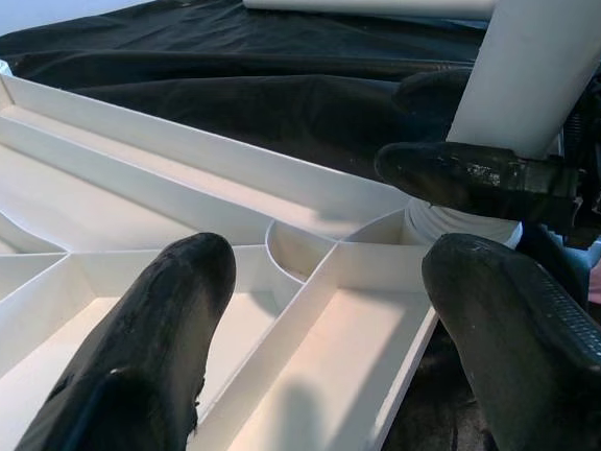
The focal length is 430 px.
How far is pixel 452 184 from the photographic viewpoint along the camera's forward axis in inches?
6.64

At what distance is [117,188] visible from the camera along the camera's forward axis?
0.267 metres

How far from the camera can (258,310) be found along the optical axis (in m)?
0.198

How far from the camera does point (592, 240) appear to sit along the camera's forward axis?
17.4 centimetres

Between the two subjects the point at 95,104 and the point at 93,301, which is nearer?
the point at 93,301

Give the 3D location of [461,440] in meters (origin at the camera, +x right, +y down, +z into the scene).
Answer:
(0.059, 0.079, 0.158)

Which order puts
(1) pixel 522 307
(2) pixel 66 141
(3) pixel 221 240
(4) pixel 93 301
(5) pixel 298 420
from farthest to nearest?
(2) pixel 66 141, (4) pixel 93 301, (5) pixel 298 420, (3) pixel 221 240, (1) pixel 522 307

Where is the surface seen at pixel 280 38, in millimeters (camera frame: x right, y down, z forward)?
(-24, -218, 488)

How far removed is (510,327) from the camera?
70 millimetres

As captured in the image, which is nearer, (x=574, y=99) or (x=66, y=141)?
(x=574, y=99)

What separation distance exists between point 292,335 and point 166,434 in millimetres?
111

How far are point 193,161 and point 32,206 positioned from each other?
0.104 metres

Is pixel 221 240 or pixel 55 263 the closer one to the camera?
pixel 221 240

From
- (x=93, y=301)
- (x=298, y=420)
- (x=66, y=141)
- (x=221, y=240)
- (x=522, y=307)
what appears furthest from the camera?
(x=66, y=141)

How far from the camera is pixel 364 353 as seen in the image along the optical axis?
0.572ft

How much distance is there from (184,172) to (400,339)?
0.185m

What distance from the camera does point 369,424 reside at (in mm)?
153

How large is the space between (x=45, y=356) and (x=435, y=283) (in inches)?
6.65

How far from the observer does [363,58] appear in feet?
1.355

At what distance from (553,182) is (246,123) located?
234 mm

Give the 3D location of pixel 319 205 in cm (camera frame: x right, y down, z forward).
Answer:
(1.1, -1.2, 25.1)

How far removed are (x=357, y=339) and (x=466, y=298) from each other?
101mm

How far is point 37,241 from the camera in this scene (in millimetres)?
227
